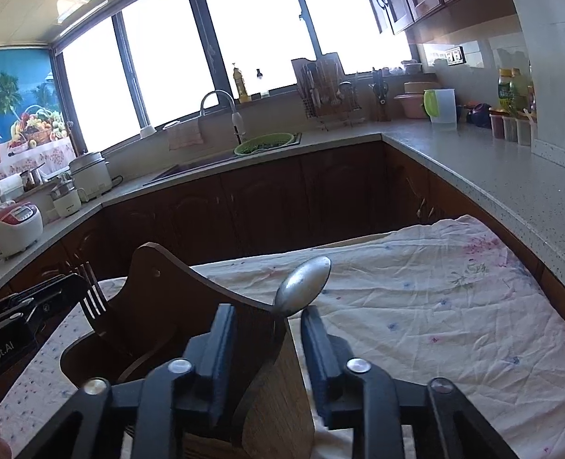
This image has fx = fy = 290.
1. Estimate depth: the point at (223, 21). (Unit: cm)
Roughly 163cm.
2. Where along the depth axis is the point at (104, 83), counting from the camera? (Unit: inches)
Roughly 70in.
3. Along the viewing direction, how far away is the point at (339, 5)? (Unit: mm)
Roughly 1517mm.
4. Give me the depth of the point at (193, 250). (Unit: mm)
Roughly 1386mm.
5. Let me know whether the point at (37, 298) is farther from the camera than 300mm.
No.
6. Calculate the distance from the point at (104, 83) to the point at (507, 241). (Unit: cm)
Roughly 261cm.
